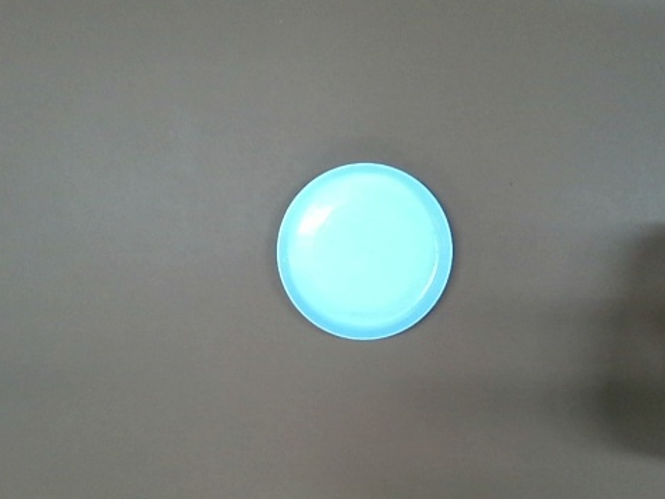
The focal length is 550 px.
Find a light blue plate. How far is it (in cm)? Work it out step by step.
Pixel: (366, 250)
Edges: (276, 251), (453, 251)
Size in the image = 453 − 276 = 177 px
Physical size ≈ 18.8 cm
Distance from the camera = focal length × physical size ÷ size in the image = 550 × 18.8 ÷ 177 = 58.4 cm
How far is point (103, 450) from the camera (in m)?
0.646
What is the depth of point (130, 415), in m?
0.637
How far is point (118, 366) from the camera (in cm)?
63.0
